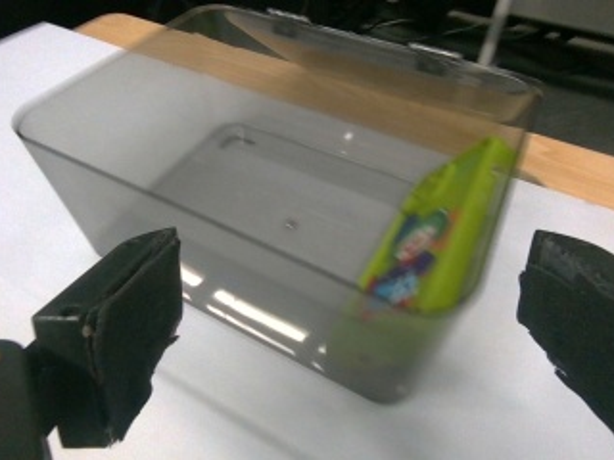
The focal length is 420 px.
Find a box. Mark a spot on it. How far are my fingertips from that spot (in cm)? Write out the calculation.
Where the fingertips would meet: pixel (341, 253), depth ≈ 11.2 cm
Box: pixel (277, 135), depth ≈ 35.5 cm
Ahead = object depth − fingertip depth = 35.5 − 11.2 = 24.3 cm
Right of the fingertips ≈ -3.5 cm
Down from the fingertips ≈ -8.7 cm
Distance = √(ahead² + right² + down²) = √(24.3² + (-3.5)² + (-8.7)²) = 26.0 cm
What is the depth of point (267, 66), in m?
0.310
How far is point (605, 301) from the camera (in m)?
0.069
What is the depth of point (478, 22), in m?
1.715
